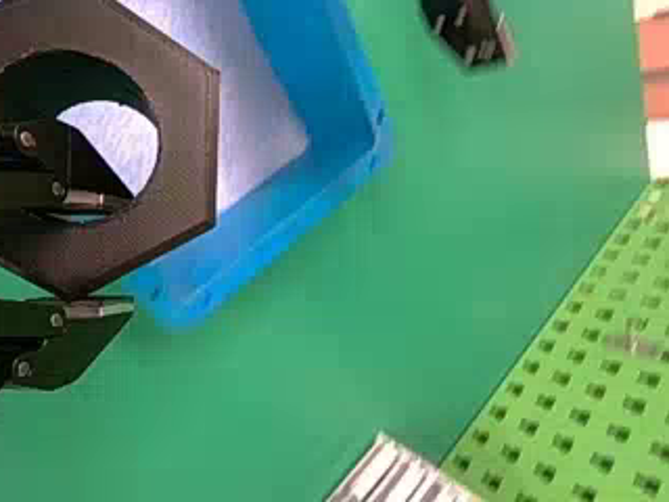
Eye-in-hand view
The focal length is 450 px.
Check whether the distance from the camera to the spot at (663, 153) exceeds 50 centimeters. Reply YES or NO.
YES
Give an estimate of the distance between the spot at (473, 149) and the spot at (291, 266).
31.1 centimeters
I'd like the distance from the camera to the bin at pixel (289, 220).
33.1 centimeters
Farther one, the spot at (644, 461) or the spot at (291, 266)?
the spot at (644, 461)
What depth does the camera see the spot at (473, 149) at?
60.8 centimeters
